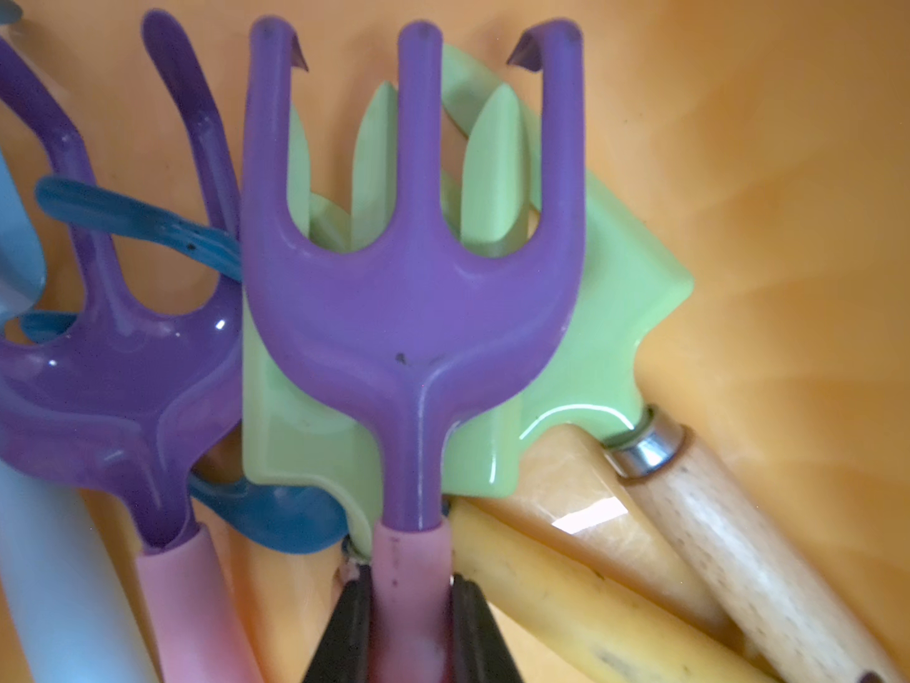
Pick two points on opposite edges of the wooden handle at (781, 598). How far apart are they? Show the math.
Physical size ≈ 2.1 cm
Edge pixels: (744, 631), (814, 571)
Size in the image = √((814 − 744)² + (631 − 571)²) = 92 px
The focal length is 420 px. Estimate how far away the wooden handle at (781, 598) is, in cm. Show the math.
Distance = focal length × physical size / size in the image = 420 × 2.1 / 92 = 9.6 cm
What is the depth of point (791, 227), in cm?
8.9
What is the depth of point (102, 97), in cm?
11.8
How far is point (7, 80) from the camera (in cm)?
10.0
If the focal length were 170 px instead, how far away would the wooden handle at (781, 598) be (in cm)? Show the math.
Distance = focal length × physical size / size in the image = 170 × 2.1 / 92 = 3.9 cm
